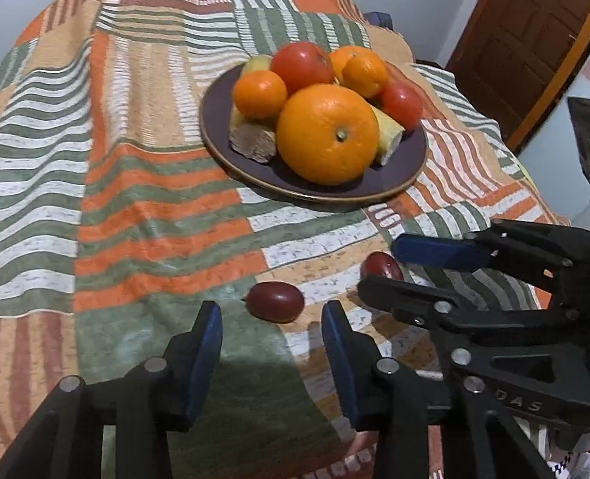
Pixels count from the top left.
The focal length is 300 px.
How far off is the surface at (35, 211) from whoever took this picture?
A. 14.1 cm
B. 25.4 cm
A
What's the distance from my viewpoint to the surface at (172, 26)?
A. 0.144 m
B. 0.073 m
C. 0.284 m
C
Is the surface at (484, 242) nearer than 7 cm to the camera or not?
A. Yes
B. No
B
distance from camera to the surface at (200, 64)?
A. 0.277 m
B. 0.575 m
A
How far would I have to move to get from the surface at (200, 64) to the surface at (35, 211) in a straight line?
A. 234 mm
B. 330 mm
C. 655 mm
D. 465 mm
A
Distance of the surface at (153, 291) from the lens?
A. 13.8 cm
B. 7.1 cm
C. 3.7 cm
A
